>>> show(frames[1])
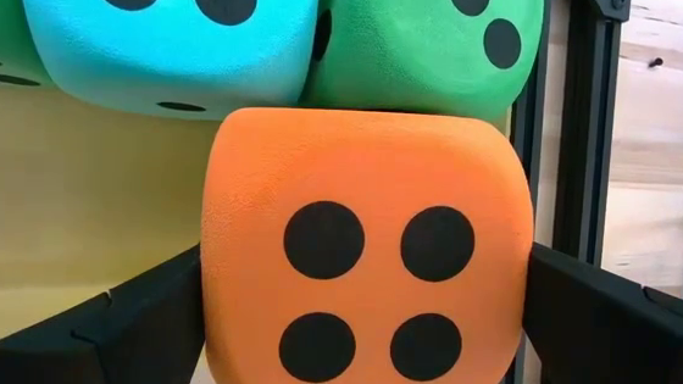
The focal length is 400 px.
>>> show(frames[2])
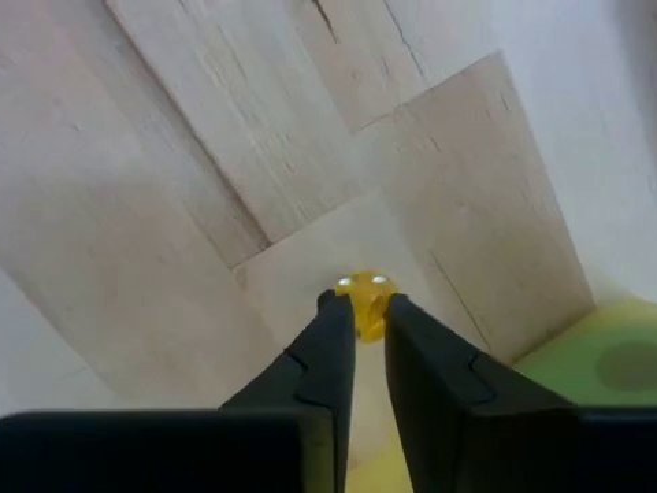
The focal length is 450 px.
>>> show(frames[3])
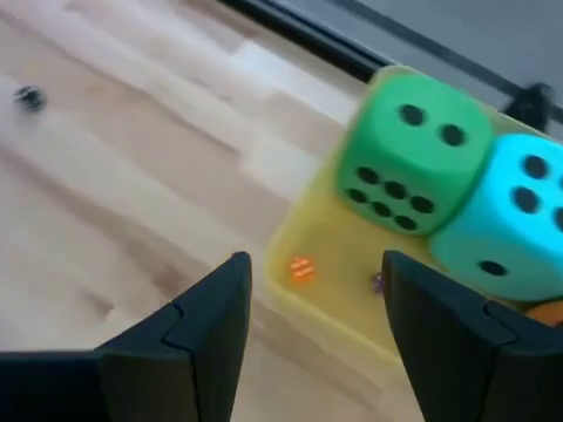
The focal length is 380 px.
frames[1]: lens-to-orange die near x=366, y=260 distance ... 3.5 inches.
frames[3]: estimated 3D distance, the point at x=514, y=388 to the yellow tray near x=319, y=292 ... 8.6 inches.
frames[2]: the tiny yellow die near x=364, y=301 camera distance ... 4.7 inches.
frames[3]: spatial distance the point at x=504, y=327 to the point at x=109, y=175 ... 11.4 inches.
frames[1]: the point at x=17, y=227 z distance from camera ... 6.6 inches.
